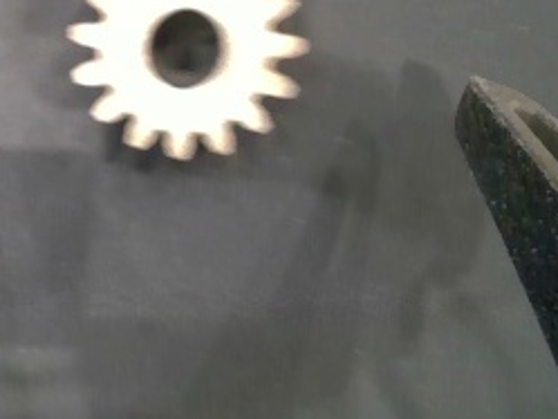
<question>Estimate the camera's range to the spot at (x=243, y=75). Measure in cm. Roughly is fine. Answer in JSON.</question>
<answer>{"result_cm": 13}</answer>
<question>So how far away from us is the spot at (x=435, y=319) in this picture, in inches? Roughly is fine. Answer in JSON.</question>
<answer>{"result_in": 7}</answer>
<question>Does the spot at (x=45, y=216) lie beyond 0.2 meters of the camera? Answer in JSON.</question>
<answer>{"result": false}</answer>
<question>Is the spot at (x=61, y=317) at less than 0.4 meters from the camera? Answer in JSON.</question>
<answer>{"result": true}</answer>
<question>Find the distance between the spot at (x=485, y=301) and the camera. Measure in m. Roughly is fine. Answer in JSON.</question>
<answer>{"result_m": 0.19}</answer>
